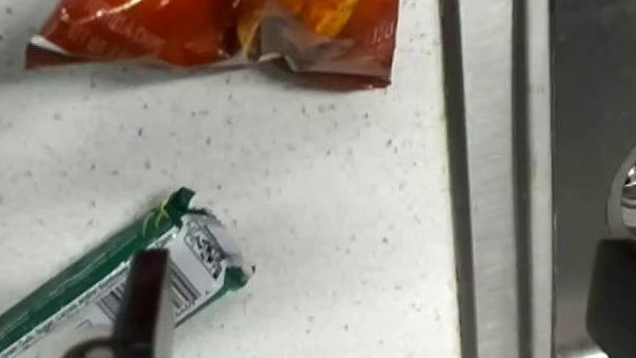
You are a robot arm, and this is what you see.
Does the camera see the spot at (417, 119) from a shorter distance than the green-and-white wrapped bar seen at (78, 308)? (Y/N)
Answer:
N
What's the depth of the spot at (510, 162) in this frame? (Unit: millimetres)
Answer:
340
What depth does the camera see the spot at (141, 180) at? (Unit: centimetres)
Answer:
28.8
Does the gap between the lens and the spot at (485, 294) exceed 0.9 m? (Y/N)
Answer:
N
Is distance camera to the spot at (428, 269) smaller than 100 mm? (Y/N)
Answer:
N
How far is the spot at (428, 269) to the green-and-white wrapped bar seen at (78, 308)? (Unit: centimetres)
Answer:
15.3
